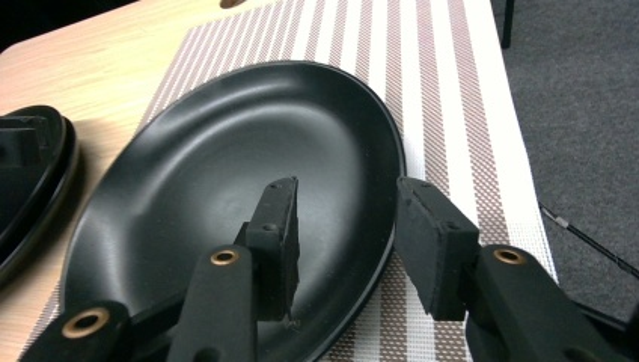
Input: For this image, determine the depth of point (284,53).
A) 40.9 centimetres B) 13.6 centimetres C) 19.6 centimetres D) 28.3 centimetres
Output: D)
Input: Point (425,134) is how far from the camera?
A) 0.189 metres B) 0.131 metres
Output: A)
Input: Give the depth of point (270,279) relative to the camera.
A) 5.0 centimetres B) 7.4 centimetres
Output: B)
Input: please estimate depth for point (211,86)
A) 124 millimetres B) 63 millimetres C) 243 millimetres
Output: C)
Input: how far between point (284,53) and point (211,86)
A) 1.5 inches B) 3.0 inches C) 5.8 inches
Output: B)
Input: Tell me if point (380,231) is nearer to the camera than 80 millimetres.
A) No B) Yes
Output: A)
